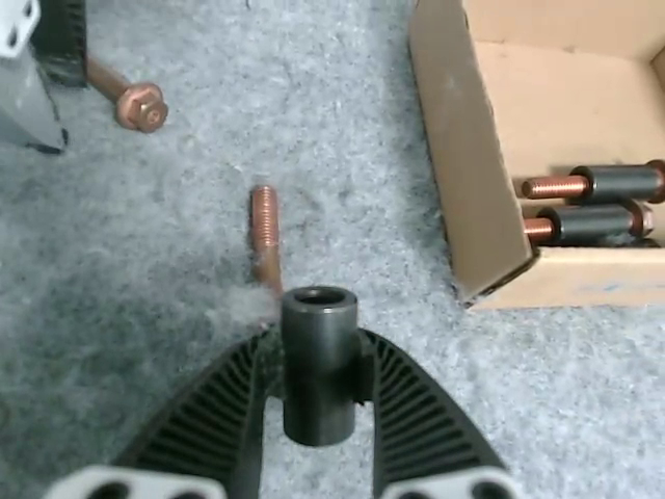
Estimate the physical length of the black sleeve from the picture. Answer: 1.6 inches
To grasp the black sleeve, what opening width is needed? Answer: 0.7 inches
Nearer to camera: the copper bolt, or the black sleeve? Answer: The black sleeve
